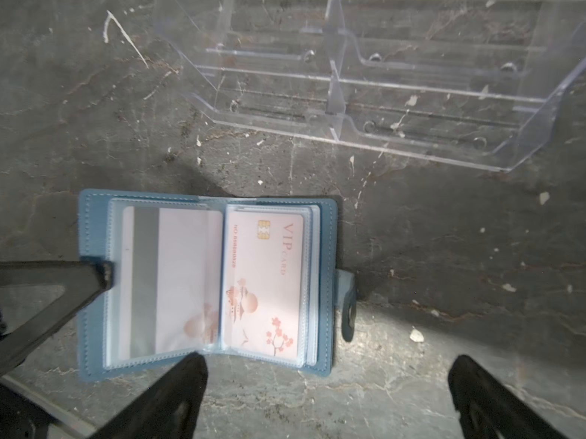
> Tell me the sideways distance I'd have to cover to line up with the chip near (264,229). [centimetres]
left 4 centimetres
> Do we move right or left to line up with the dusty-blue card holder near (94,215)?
left
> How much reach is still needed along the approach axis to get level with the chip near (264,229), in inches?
approximately 3 inches
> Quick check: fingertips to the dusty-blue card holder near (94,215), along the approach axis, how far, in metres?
approximately 0.08 metres
